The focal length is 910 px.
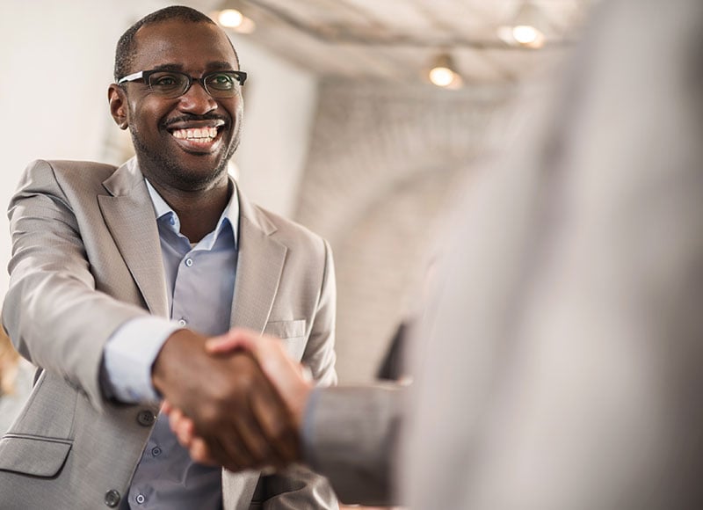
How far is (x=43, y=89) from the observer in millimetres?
5414

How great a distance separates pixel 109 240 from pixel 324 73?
6.12m

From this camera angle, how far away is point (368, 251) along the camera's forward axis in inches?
311

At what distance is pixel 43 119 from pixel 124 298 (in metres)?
4.09

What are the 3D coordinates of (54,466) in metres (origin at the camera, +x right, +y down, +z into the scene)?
(-0.54, 0.39, 1.66)

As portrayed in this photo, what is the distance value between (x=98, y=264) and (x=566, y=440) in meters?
1.25

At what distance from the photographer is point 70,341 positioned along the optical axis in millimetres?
1315

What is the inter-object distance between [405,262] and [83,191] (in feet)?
19.9

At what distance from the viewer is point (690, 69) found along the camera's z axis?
27.9 inches

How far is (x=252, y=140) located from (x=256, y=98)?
33 centimetres

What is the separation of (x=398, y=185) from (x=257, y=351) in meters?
6.55

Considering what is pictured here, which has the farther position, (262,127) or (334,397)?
(262,127)

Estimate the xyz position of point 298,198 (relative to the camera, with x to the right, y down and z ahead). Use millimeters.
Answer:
(-462, -493, 7879)

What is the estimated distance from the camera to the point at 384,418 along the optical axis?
1.00 meters

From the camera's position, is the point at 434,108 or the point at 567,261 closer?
the point at 567,261

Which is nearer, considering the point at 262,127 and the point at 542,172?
the point at 542,172

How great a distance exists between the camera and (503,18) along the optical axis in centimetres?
537

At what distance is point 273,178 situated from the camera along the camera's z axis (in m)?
7.52

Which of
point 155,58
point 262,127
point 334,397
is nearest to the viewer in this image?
point 334,397

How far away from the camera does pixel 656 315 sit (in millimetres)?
678

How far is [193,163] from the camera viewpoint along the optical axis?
192 centimetres

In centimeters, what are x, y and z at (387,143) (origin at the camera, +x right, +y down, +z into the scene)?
(29, -92, 750)

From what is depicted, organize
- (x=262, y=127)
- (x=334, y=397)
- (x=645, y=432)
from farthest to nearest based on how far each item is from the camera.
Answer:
(x=262, y=127) → (x=334, y=397) → (x=645, y=432)
